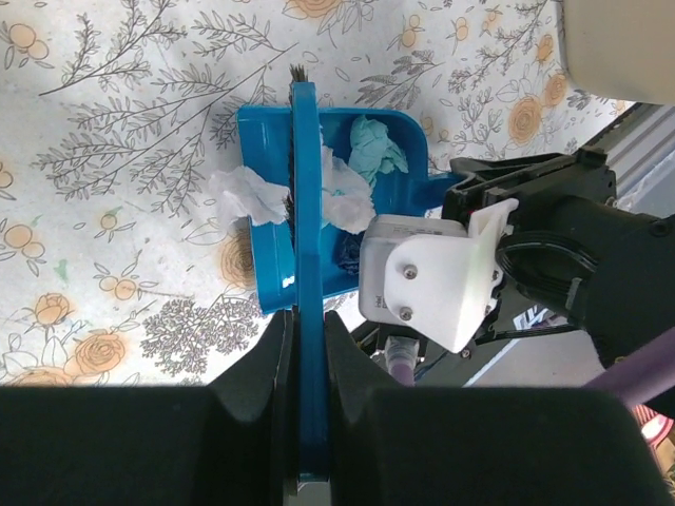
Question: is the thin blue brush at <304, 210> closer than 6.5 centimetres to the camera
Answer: nope

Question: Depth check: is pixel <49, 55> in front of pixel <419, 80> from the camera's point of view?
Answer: yep

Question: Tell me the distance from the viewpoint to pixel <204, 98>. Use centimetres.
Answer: 24.8 centimetres

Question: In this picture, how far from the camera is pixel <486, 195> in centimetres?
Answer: 20.8 centimetres

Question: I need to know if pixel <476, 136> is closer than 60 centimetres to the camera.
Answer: yep

